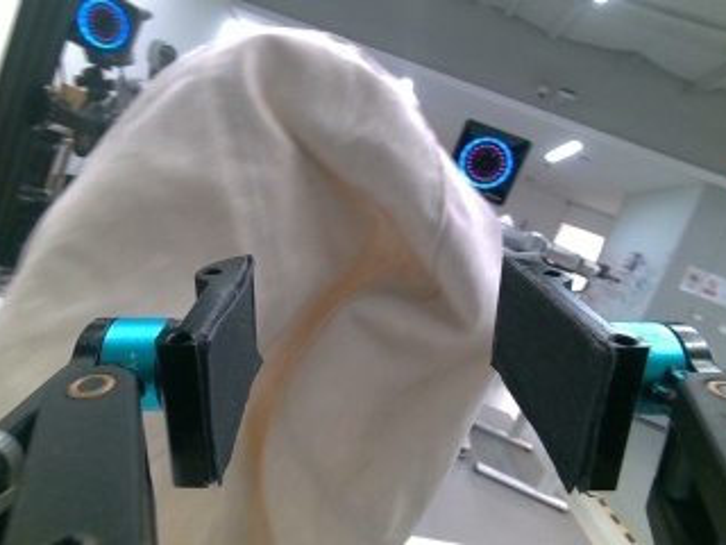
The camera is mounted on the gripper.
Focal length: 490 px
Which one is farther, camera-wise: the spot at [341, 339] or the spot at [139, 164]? the spot at [341, 339]
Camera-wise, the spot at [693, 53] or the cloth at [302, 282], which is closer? the cloth at [302, 282]
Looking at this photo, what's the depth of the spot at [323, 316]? 187 millimeters
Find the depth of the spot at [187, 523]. 176 millimeters
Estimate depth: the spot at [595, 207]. 5291 millimeters
